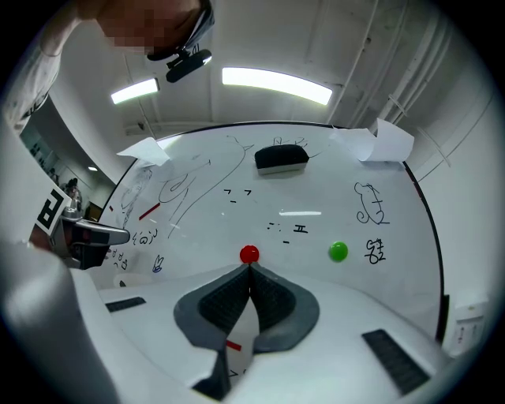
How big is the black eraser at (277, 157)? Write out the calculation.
Real size ≈ 11.4 cm
Endpoints: (254, 161), (307, 154)
Apparent size = √((307 − 254)² + (161 − 154)²) = 53 px
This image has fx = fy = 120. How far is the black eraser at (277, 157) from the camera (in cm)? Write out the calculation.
Depth = focal length × real size / apparent size = 120 × 11.4 / 53 = 25.8 cm
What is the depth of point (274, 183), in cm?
24.5
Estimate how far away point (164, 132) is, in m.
2.374
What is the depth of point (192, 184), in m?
0.282
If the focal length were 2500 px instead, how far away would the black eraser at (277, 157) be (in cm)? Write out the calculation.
Depth = focal length × real size / apparent size = 2500 × 11.4 / 53 = 537.7 cm
